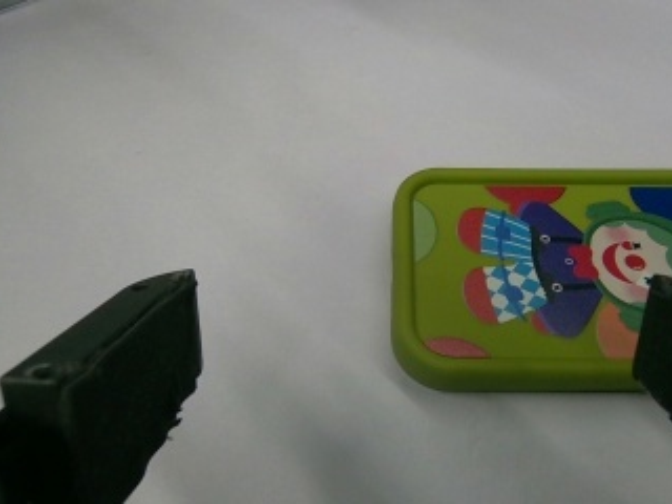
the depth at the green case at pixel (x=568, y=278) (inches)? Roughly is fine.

The green case at pixel (x=568, y=278) lies at roughly 5 inches from the camera.

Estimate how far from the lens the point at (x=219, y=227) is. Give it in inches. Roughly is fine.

The scene depth at the point at (x=219, y=227) is 7 inches.

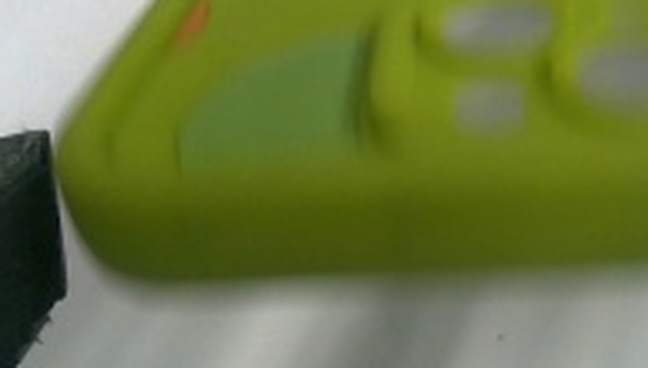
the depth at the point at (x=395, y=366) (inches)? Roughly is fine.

The point at (x=395, y=366) lies at roughly 7 inches from the camera.

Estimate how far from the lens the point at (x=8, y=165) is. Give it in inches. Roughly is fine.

The scene depth at the point at (x=8, y=165) is 3 inches.

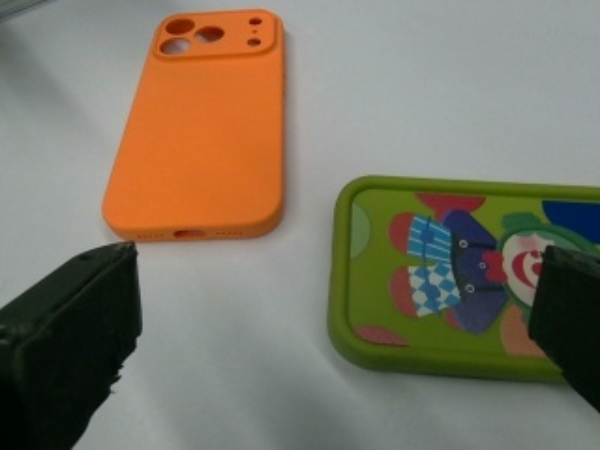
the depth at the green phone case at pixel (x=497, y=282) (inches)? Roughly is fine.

The green phone case at pixel (x=497, y=282) lies at roughly 6 inches from the camera.

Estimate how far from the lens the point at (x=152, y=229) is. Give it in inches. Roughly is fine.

The scene depth at the point at (x=152, y=229) is 6 inches.

